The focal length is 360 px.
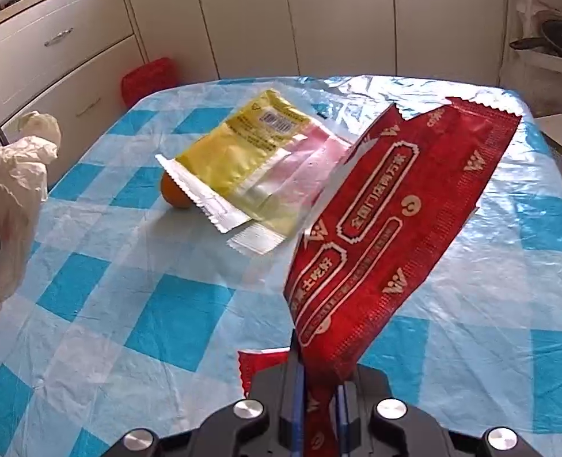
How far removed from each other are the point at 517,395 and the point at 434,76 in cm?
119.4

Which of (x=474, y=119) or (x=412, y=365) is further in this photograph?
(x=412, y=365)

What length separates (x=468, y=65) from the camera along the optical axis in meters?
0.973

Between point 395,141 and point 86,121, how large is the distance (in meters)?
1.458

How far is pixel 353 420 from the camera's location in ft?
0.231

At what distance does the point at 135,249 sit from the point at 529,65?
101.2cm

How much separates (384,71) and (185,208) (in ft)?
3.630

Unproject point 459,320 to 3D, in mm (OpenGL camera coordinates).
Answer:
(89, -45, -157)

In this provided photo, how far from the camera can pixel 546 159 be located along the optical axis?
0.755 ft

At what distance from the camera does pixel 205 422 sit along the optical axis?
6.9cm

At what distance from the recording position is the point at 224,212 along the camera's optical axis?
226mm

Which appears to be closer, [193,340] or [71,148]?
[193,340]

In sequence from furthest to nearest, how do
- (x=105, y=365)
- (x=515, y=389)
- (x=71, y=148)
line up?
(x=71, y=148), (x=105, y=365), (x=515, y=389)

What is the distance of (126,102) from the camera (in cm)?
135.5

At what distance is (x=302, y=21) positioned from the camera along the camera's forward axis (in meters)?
1.107

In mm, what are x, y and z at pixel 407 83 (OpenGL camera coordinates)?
(135, 162, -351)

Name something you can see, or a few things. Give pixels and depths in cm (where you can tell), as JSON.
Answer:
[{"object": "orange", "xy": [173, 194]}, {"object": "yellow wrapper", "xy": [246, 156], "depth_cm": 25.7}, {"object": "red wrapper", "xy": [390, 226], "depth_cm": 9.5}]

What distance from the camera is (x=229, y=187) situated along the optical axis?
240 millimetres
